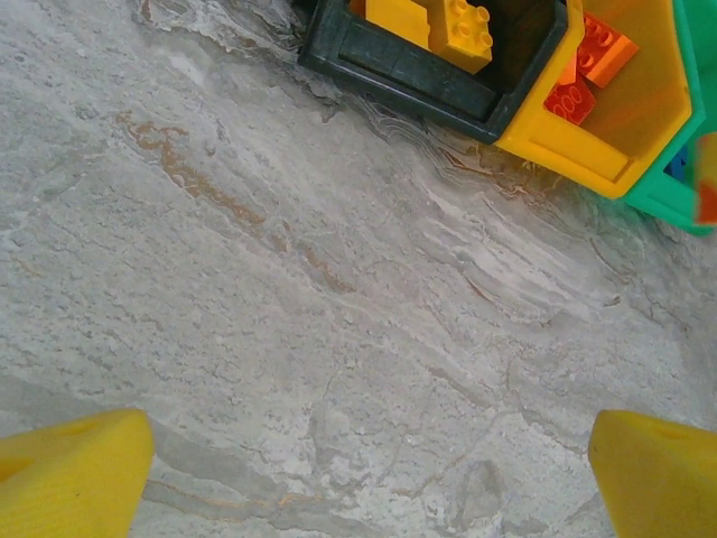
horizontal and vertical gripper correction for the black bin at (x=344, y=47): 0.012 m to the left / 0.077 m up.
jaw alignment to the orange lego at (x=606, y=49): 0.162 m to the right / 0.079 m up.
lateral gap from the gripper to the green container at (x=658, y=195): 0.208 m to the right.
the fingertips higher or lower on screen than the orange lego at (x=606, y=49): Lower.
